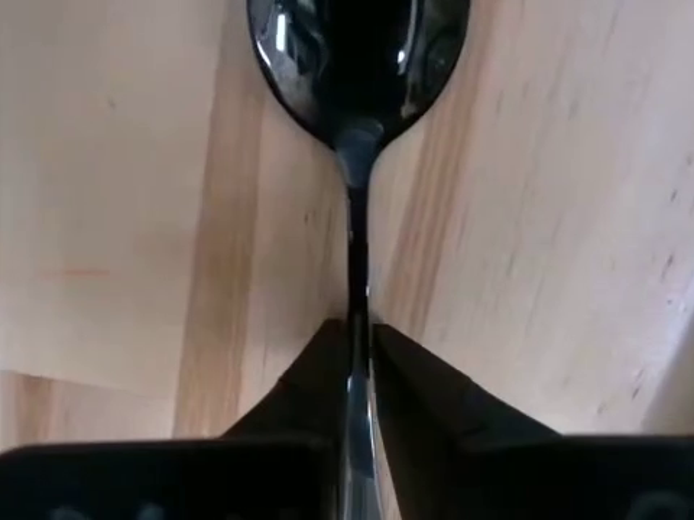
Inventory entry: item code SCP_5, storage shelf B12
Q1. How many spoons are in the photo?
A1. One spoon

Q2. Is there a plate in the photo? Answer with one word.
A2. No

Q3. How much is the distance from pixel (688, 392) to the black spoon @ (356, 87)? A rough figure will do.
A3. 4 inches

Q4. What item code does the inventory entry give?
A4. SCP_5

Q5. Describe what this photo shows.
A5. A shiny, dark metal spoon is seen from above against a pale wooden surface with visible grain. Its handle runs down between the black fingers of a gripper at the bottom of the view.

